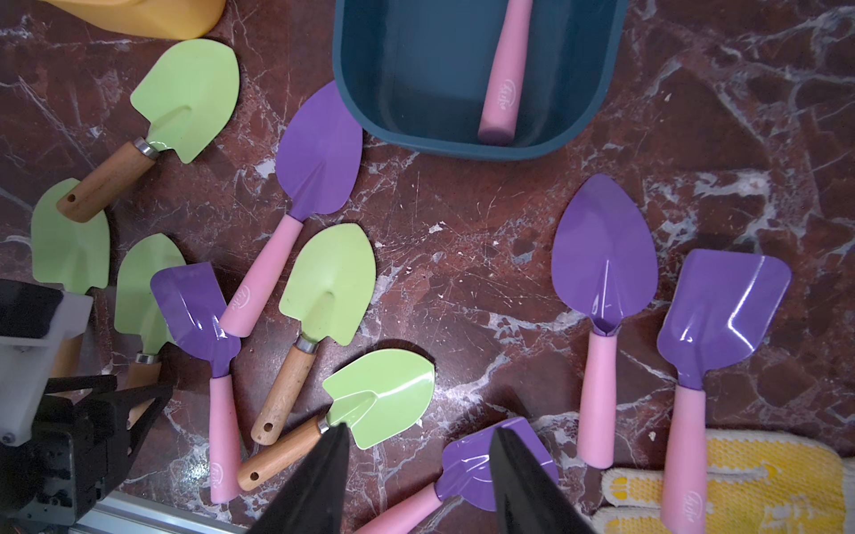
For someone standing across from the camera and looking straight back at it, is the green shovel at (381, 390) to the left or right of the yellow-dotted glove? right
If the glossy purple shovel at (185, 288) were shoved straight toward the green shovel at (381, 390), which way would it slide in the camera's view, left or right? right
If the image were flipped so that up becomes down, which side of the yellow-dotted glove would the glossy purple shovel at (185, 288) be on, right or left? left
With scissors working up from the picture's bottom, which of the green shovel at (381, 390) or the glossy purple shovel at (185, 288) do they reach first? the green shovel
